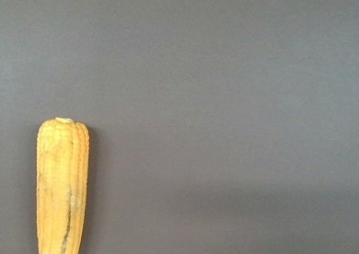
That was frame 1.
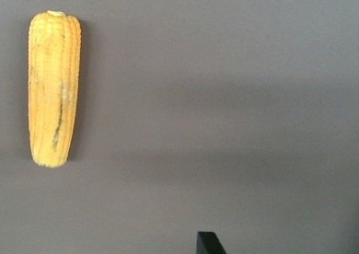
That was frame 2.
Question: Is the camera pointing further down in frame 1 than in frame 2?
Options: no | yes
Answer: no

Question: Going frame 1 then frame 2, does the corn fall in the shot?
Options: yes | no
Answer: no

